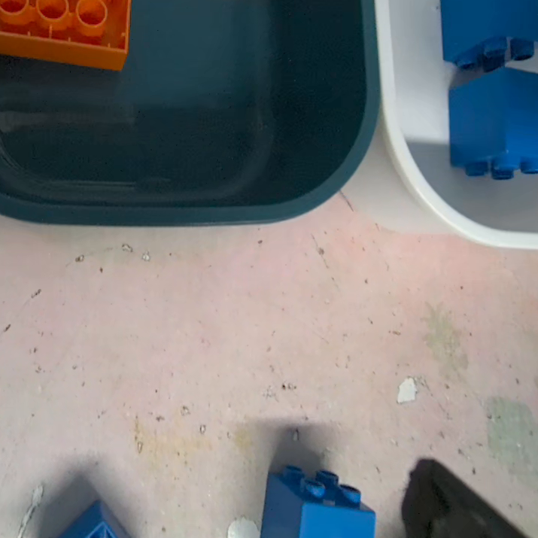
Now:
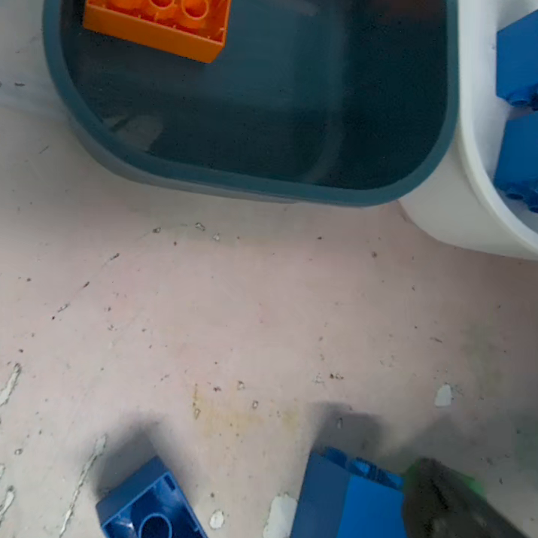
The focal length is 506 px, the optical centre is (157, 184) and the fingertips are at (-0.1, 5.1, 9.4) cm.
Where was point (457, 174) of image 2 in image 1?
[389, 170]
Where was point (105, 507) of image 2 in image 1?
out of view
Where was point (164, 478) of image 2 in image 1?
[101, 527]
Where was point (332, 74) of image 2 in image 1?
[260, 64]
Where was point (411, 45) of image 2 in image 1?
[332, 26]
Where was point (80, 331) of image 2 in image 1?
[4, 378]
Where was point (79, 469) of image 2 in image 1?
[17, 524]
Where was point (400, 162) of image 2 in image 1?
[324, 164]
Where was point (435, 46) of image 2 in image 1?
[354, 26]
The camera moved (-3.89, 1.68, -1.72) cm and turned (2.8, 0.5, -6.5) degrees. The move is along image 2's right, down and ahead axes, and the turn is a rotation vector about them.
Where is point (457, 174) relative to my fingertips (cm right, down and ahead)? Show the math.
Same point in image 1: (389, 170)
Lens distortion: small
Corrected for the turn = (389, 170) rotated by (-2.8, -0.5, 6.5) degrees = (383, 221)
Parallax in x = 383 - 457 = -74 px
Pixels from centre = 383 - 157 = 226 px
Depth = (focal length * move right - pixels from centre * move ahead) / parallax = (506 * (-3.89) - 226 * (-1.72)) / (-74) = (-1968.34 - (-388.72)) / (-74) = -1579.62 / (-74) = 21.3 cm
Right of the camera = (x - centre x) * depth / focal length = (457 - 157) * 21.3 / 506 = 12.6 cm
Down from the camera = (y - centre y) * depth / focal length = (174 - 184) * 21.3 / 506 = -0.4 cm
Offset = (right, down, depth) - fingertips = (12.6, -0.4, 21.3) - (-0.1, 5.1, 9.4) = (12.7, -5.5, 11.9) cm
Would closing now pinch that exact spot? no
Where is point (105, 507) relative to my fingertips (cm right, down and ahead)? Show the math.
Same point in image 1: out of view, so can't triangulate
Depth by eye: about 20.1 cm
Right of the camera: about -2.0 cm
Down from the camera: about 11.9 cm
Offset = (right, down, depth) - fingertips = (-2.0, 11.9, 20.1) - (-0.1, 5.1, 9.4) = (-1.9, 6.8, 10.7) cm
Would closing now pinch that exact spot? no
